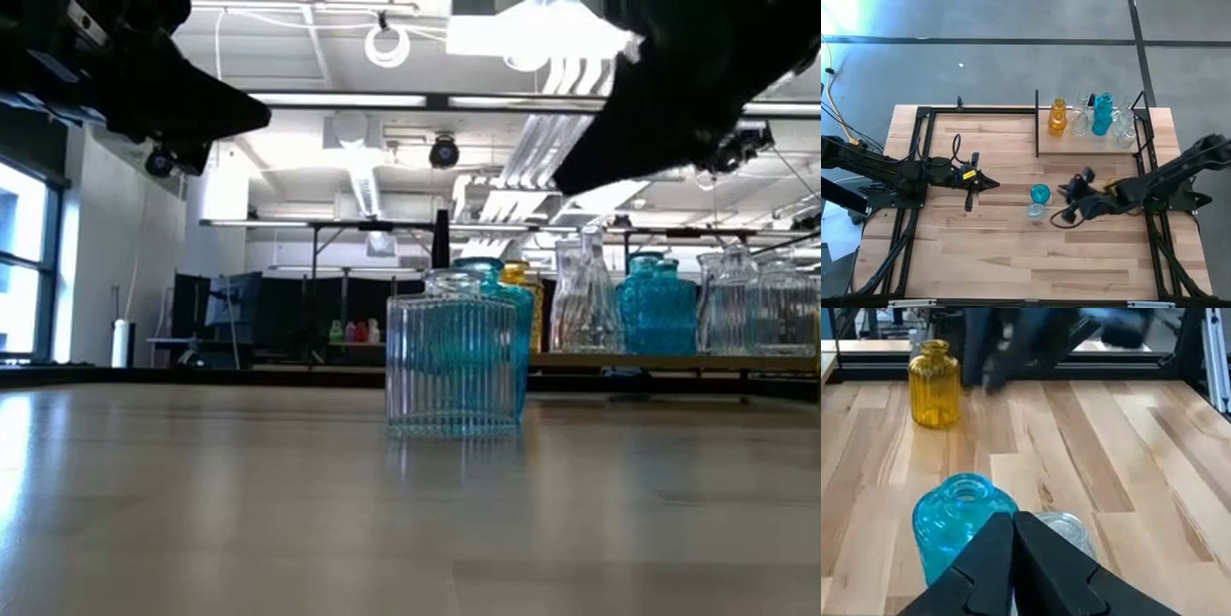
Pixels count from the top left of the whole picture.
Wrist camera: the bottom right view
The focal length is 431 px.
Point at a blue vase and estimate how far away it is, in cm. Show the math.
Pixel: (959, 519)
Edge pixels: (918, 548), (992, 483)
Size in pixels = √((992 - 918)² + (548 - 483)²) = 98 px
Real size ≈ 6.2 cm
Distance = focal length · real size / size in pixels = 431 · 6.2 / 98 = 27.3 cm
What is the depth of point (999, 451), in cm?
48.8
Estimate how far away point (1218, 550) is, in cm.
36.3
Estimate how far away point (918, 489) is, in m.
0.429
